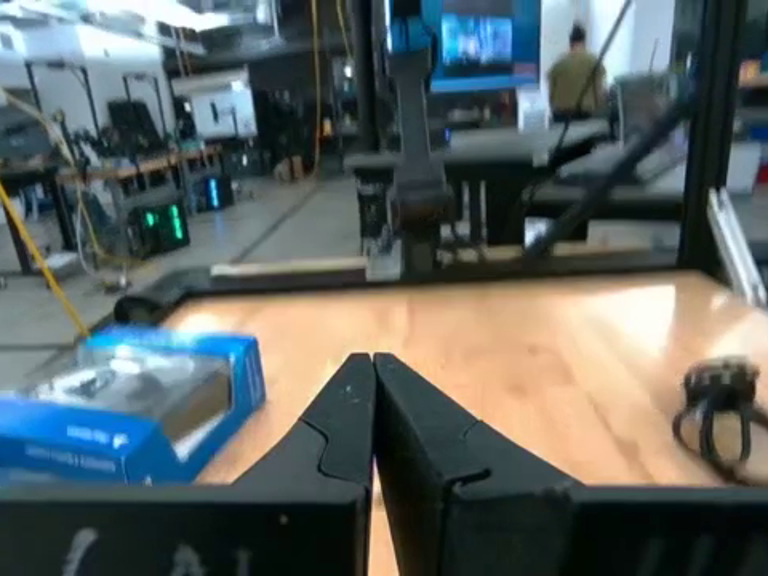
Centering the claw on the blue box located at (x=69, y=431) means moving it 0.181 meters left and 0.152 meters down.
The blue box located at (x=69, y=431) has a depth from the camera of 0.349 meters.
